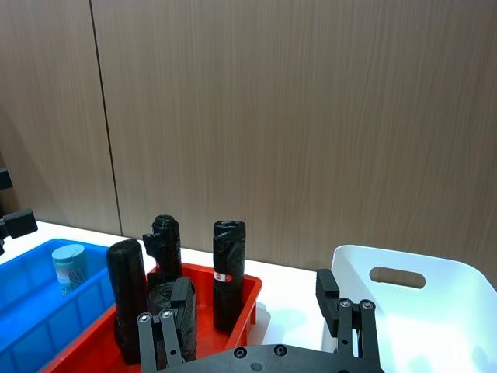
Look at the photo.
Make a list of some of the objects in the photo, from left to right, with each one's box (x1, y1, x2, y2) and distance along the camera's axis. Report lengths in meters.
- blue plastic bin: [0, 239, 114, 373], 0.374 m
- red plastic bin: [43, 263, 262, 373], 0.368 m
- light blue canister: [52, 244, 88, 295], 0.494 m
- black plastic bag roll: [106, 239, 147, 364], 0.355 m
- black plastic bag roll: [143, 214, 182, 279], 0.442 m
- black plastic bag roll: [213, 221, 245, 333], 0.415 m
- white plastic bin: [332, 246, 497, 373], 0.441 m

